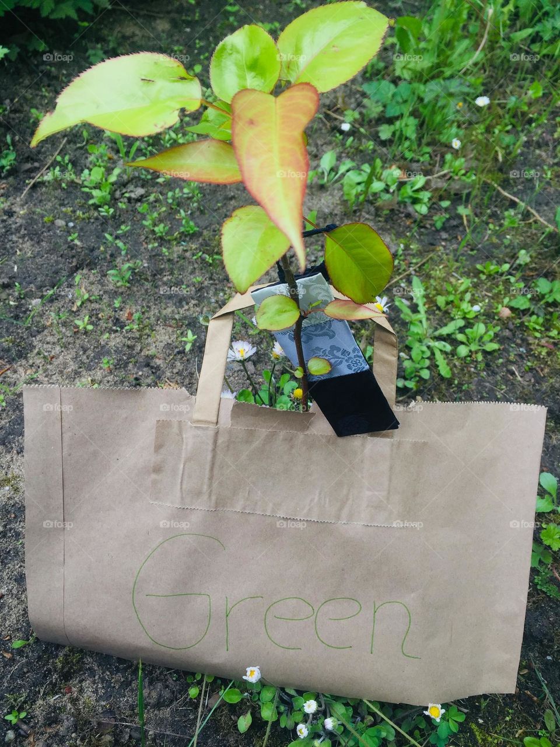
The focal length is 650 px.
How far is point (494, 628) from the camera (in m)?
0.405
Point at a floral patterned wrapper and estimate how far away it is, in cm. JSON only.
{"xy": [344, 358], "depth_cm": 42.4}
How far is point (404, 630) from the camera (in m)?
0.405
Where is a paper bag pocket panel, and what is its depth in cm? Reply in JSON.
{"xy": [287, 473], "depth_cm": 40.9}
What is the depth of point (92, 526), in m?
0.417
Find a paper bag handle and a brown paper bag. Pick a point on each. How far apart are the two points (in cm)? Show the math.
Paper bag handle: at (224, 341), depth ≈ 41.8 cm
Brown paper bag: at (285, 536), depth ≈ 40.9 cm
Difference across the image ≈ 12.9 cm
Depth difference = 41.8 − 40.9 = 0.9 cm
Straight-line distance = √(difference across the image² + depth difference²) = √(12.9² + 0.9²) = 12.9 cm
